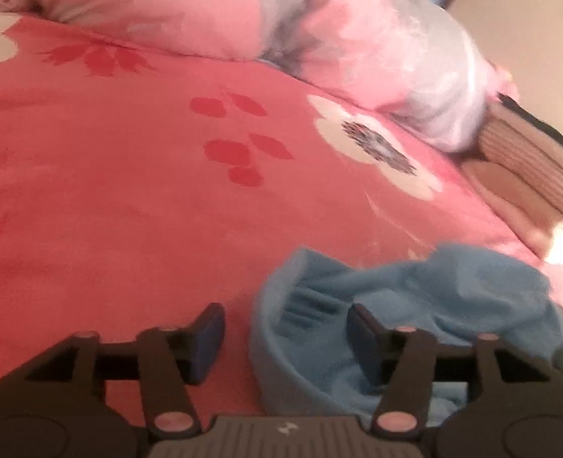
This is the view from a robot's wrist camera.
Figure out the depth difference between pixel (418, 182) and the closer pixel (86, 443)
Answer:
roughly 470 mm
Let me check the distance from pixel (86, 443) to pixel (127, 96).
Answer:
roughly 314 mm
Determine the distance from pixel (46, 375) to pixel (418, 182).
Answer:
roughly 526 mm
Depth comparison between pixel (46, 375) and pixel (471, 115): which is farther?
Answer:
pixel (471, 115)
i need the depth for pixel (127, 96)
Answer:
roughly 303 mm
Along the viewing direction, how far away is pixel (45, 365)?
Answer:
roughly 74 mm
